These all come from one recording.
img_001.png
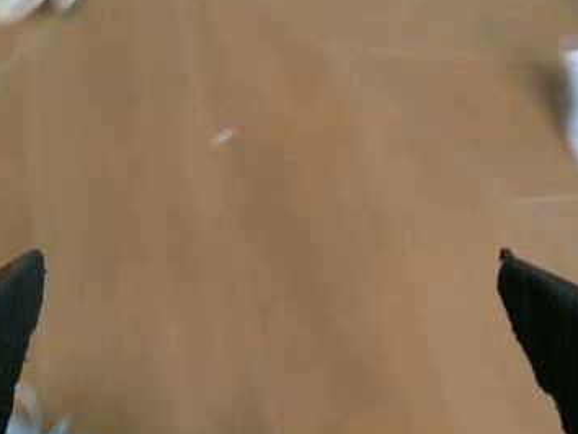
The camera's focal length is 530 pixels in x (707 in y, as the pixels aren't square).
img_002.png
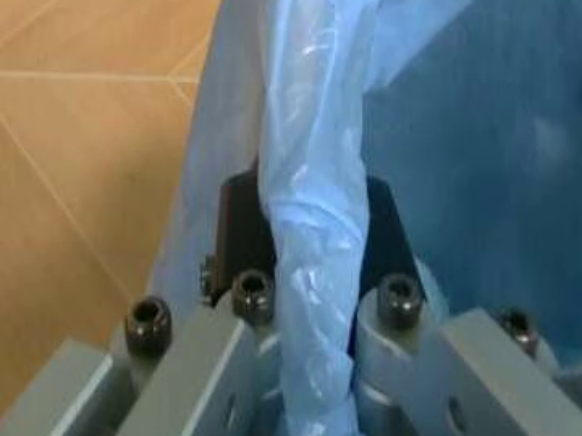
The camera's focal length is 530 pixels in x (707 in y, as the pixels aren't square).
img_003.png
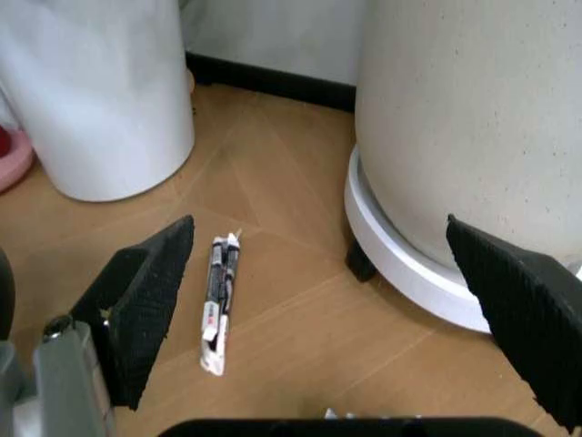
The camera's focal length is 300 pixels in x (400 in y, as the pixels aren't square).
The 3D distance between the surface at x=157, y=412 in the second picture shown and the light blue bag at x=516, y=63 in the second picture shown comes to 18.7cm.
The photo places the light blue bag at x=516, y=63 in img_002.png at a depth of 21.1cm.
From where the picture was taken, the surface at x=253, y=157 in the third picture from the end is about 41.5cm away.
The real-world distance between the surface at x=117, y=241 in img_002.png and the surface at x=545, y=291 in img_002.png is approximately 33.2cm.
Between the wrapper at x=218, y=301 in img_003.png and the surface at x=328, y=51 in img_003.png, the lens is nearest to the wrapper at x=218, y=301 in img_003.png.
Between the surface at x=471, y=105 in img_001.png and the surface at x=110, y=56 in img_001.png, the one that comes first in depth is the surface at x=110, y=56 in img_001.png.
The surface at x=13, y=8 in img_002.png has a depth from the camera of 51.1cm.
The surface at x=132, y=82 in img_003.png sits 54.5cm from the camera.
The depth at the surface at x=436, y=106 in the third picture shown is 31.4cm.
